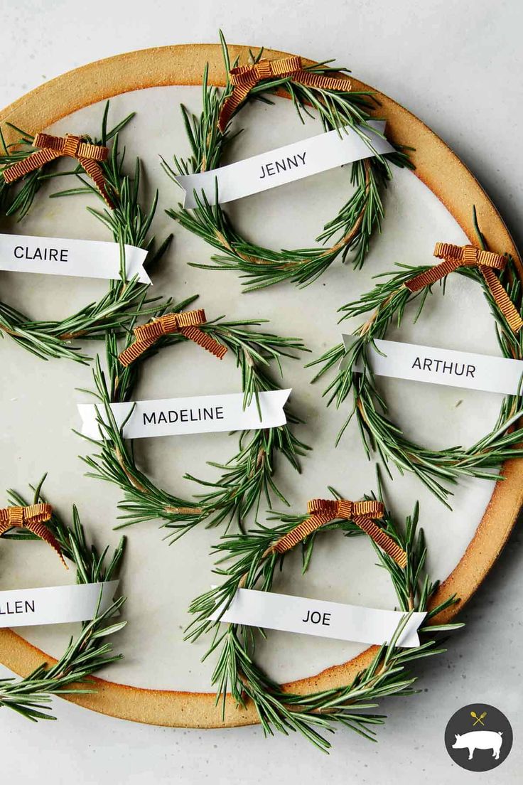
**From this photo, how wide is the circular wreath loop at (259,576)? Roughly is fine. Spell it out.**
Ten centimetres.

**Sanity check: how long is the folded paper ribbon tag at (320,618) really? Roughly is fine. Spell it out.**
Nine centimetres.

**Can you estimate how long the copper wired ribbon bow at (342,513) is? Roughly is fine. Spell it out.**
Six centimetres.

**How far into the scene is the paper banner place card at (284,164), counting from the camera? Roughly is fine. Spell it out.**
Forty-six centimetres.

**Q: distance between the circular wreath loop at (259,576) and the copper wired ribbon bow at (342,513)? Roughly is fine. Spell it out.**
Five centimetres.

